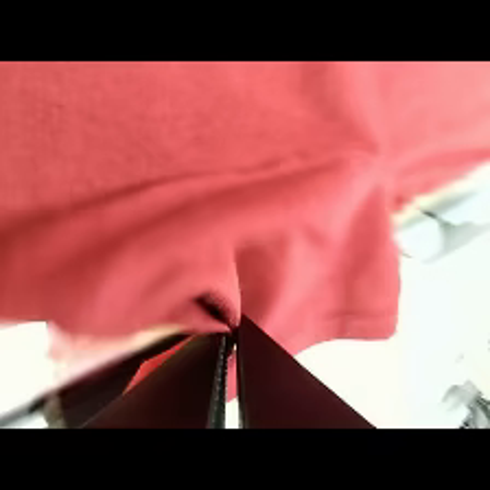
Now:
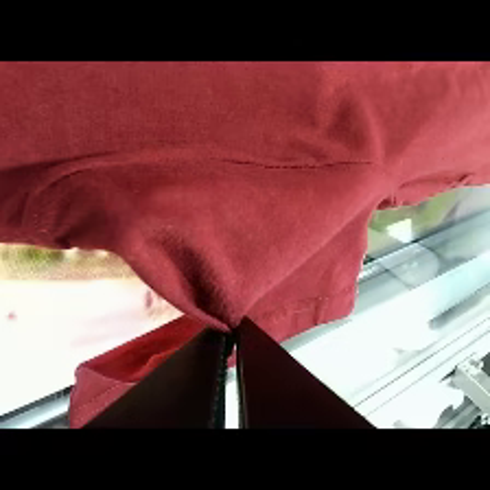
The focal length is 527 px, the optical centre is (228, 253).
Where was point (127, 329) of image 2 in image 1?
[63, 363]
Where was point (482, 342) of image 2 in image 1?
out of view
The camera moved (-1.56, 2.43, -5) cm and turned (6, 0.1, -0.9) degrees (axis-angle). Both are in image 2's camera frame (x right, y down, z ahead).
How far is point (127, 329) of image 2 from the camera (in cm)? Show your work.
Match in image 1: (63, 363)
Lens distortion: small
Without the rotation = (63, 363) rotated by (-6, -0.1, 0.9) degrees = (55, 419)
Disparity in y = 419 − 329 = 90 px
Pixels from centre = 419 − 253 = 166 px
Depth = (focal length × move down − pixels from centre × move ahead) / disparity = (527 × 2.43 − 166 × (-5)) / 90 = (1280.61 − (-830)) / 90 = 2110.61 / 90 = 23.5 cm
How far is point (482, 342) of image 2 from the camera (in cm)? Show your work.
Match in image 1: out of view, so can't triangulate
Depth ≈ 48.9 cm
